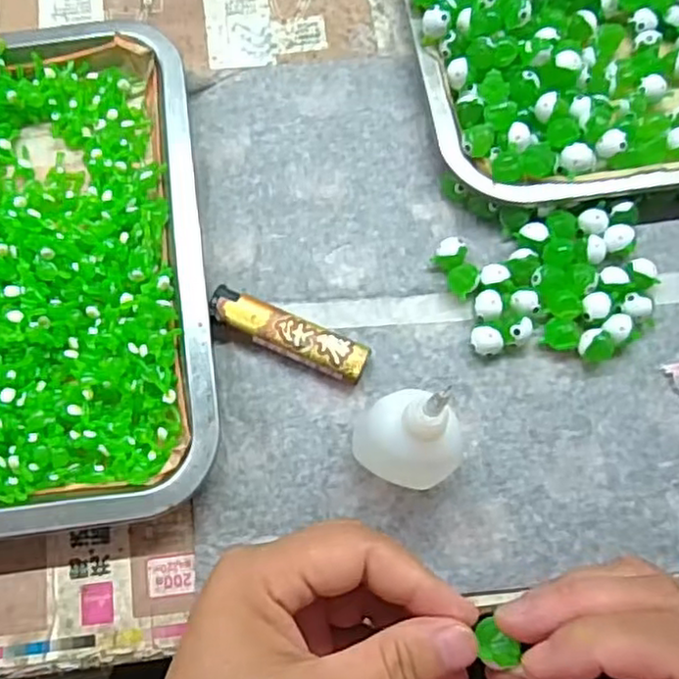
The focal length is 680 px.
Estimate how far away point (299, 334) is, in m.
0.32
